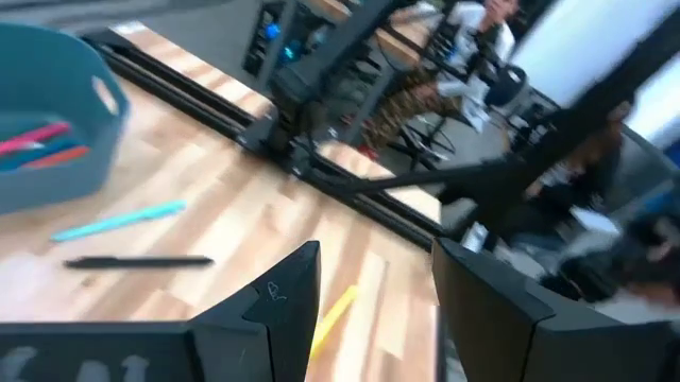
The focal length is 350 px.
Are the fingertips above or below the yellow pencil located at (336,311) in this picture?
above
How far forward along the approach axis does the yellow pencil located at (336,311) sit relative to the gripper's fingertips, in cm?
around 28 centimetres
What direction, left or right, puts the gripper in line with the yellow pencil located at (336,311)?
left
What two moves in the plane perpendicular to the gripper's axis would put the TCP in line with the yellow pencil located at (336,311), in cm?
2 centimetres left, 25 centimetres down
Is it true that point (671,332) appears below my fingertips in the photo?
yes
